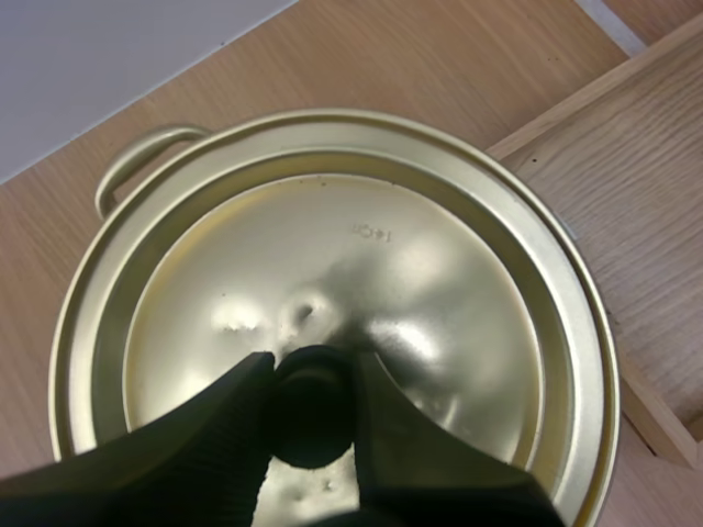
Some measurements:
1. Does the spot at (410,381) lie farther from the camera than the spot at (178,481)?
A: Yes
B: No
A: Yes
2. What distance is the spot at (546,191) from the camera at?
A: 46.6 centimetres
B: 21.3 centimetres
B: 21.3 centimetres
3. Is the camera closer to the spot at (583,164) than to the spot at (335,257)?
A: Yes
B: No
B: No
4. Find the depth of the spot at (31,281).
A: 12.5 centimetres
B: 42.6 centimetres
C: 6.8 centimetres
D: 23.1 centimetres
D: 23.1 centimetres
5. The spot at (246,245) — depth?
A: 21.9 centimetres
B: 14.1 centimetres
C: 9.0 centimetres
B: 14.1 centimetres
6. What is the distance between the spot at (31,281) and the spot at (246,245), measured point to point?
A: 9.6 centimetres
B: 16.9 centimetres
B: 16.9 centimetres
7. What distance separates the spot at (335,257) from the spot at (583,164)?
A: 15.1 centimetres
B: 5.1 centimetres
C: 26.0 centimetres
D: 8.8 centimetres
A: 15.1 centimetres
